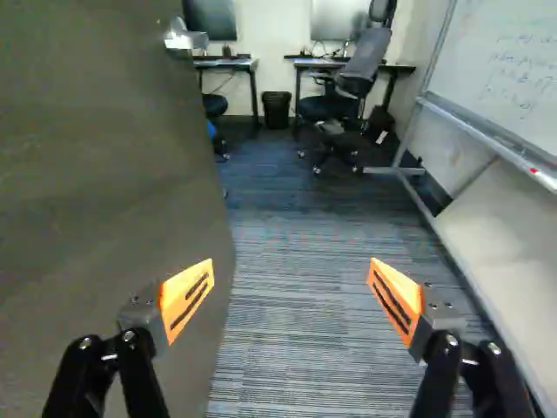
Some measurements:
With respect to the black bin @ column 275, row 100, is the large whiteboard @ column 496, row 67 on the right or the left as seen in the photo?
Right.

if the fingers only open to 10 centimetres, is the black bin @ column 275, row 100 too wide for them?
Yep.

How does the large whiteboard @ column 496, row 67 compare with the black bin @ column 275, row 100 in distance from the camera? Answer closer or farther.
Closer.

